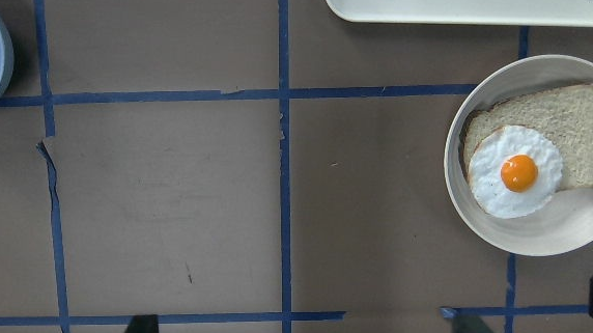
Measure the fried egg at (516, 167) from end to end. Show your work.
Real size ≈ 9.0 cm
Opposite edges: (488, 211), (539, 134)
Size in the image = √((539 − 488)² + (211 − 134)²) = 92 px
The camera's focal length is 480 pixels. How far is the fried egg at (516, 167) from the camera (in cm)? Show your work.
Depth = focal length × real size ÷ size in the image = 480 × 9.0 ÷ 92 = 47.0 cm
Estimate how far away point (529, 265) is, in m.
0.51
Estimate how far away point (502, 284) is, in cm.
51.3
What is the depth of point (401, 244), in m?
0.51
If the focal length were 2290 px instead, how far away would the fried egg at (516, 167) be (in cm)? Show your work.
Depth = focal length × real size ÷ size in the image = 2290 × 9.0 ÷ 92 = 224.0 cm
